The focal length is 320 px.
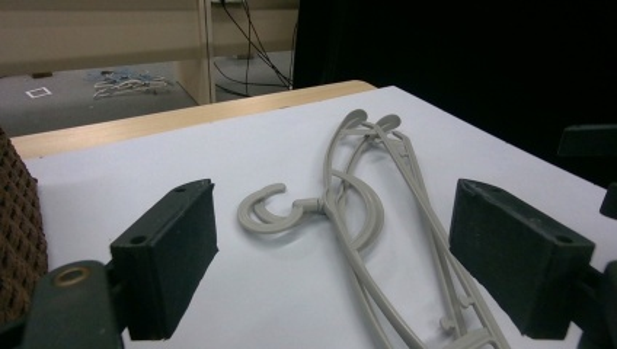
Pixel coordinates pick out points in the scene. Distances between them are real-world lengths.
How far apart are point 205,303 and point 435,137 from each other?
424mm

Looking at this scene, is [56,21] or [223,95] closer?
[56,21]

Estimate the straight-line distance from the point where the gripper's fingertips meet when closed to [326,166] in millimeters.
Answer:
271

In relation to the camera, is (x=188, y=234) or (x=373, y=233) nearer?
(x=188, y=234)

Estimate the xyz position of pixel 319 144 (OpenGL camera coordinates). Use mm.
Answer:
(15, 43, -449)

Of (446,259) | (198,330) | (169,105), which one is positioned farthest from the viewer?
(169,105)

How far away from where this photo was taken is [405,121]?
0.545 m

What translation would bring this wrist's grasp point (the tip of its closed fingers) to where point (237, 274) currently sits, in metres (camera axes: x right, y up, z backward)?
(-0.069, -0.076, -0.152)

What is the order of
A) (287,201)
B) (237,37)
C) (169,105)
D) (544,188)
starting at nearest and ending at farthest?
1. (287,201)
2. (544,188)
3. (237,37)
4. (169,105)

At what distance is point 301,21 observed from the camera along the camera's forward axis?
57.02 inches

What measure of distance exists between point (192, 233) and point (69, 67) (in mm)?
1770

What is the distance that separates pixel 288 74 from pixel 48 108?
140.5 centimetres

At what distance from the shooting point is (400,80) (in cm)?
128.2

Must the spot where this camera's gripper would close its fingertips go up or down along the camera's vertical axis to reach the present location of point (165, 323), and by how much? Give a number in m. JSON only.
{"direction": "down", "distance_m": 0.026}

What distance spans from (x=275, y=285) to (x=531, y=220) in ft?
0.721

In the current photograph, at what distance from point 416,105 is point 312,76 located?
1125 mm

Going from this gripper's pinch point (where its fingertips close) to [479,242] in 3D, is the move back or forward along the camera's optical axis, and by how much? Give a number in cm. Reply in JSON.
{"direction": "back", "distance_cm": 2.7}

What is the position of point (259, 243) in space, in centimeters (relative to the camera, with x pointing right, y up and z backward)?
(-4.5, -6.4, -29.4)

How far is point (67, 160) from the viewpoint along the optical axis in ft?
1.153

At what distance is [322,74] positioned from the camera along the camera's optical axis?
1.640 m

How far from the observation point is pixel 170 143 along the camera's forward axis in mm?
405

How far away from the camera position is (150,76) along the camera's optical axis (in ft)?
7.169

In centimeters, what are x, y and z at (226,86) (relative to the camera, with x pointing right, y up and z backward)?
(-55.5, 59.8, -212.7)

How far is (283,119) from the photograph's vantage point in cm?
49.4

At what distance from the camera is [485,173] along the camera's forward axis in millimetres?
441

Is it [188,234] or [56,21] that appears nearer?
[188,234]

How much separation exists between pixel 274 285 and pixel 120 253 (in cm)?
21.1
